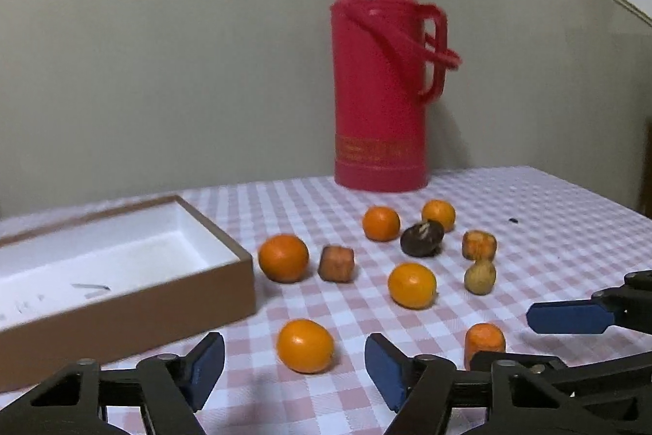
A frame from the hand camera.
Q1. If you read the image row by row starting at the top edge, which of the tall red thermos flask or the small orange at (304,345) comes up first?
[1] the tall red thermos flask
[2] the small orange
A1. 1

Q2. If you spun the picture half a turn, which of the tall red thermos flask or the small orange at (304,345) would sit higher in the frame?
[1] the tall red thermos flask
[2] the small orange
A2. 2

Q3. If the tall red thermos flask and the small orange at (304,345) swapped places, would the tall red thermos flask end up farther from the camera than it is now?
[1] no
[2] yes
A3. 1

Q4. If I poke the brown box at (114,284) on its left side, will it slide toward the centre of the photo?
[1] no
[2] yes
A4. 2

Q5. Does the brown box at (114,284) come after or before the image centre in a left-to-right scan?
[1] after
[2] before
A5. 2

